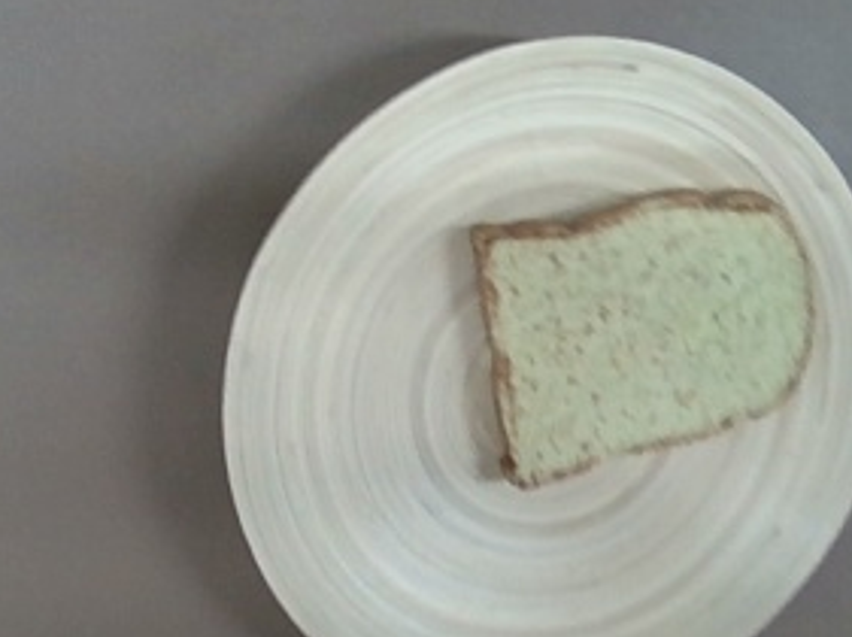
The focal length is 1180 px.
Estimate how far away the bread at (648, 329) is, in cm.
51.7
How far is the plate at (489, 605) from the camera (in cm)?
49.9
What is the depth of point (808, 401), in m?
0.54
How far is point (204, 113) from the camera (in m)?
0.47
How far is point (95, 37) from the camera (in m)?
0.45
